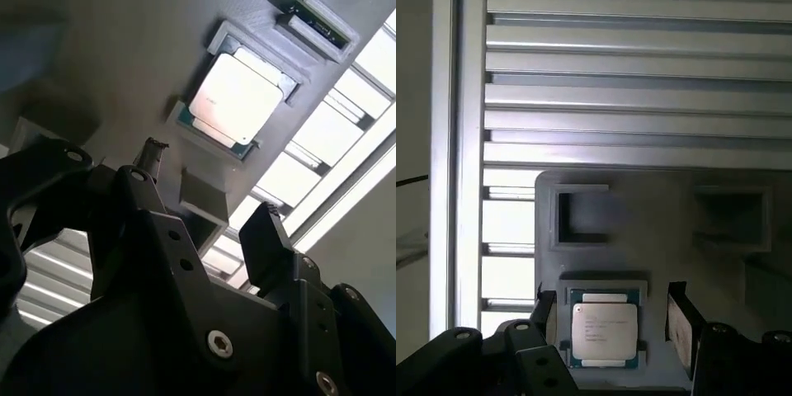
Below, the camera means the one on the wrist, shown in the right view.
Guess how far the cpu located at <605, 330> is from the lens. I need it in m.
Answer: Somewhere near 0.208 meters.
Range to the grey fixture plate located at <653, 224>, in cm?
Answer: It's 22.2 centimeters away.
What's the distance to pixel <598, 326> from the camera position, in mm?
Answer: 208 millimeters.
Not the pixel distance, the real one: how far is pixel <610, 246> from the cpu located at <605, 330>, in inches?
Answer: Estimated: 2.1 inches.
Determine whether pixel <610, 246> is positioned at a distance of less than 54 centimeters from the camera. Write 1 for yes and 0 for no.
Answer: 1
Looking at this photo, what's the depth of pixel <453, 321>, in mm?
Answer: About 230 millimeters from the camera.
